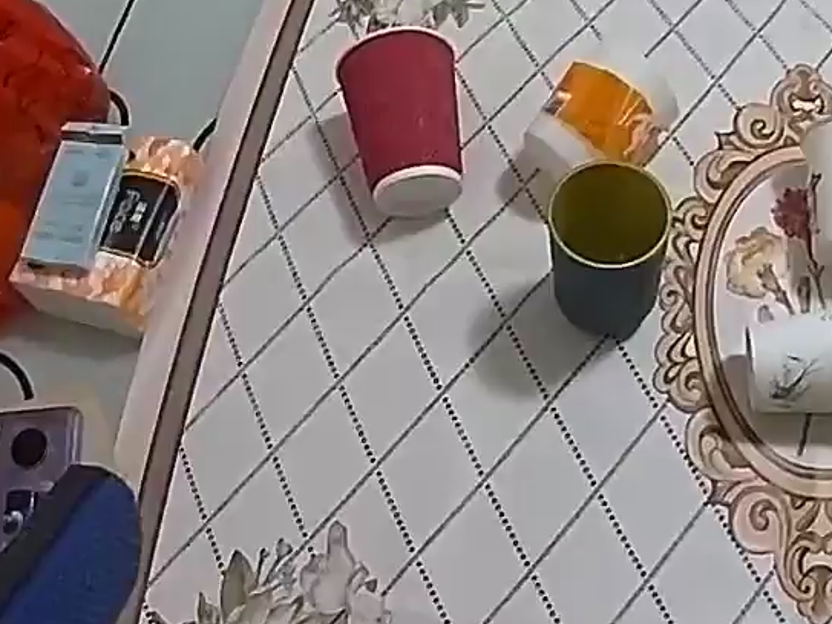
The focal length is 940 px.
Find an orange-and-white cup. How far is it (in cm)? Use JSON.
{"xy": [609, 106], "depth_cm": 61.3}
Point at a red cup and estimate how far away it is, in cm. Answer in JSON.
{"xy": [397, 78], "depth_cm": 62.7}
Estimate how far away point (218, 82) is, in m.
0.738
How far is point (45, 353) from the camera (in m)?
0.610
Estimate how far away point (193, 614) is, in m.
0.507
